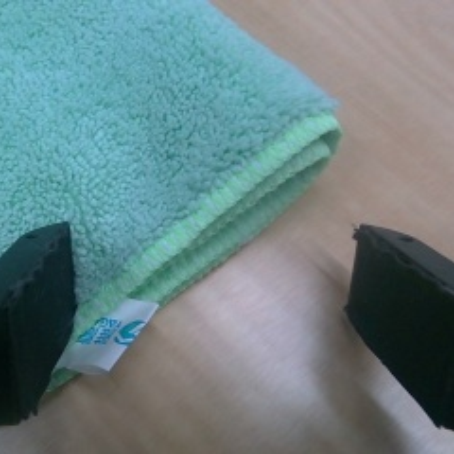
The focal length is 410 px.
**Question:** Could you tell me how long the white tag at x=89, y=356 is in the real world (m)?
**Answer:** The longest measurement of the white tag at x=89, y=356 is around 0.020 m.

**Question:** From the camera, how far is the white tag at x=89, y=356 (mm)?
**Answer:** Looking through the camera, the white tag at x=89, y=356 is about 82 mm away.

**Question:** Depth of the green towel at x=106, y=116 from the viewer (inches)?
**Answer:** The depth of the green towel at x=106, y=116 is 3.9 in.

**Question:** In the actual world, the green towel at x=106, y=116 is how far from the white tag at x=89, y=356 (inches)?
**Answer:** The estimated distance from the white tag at x=89, y=356 to the green towel at x=106, y=116 is 2.2 in.

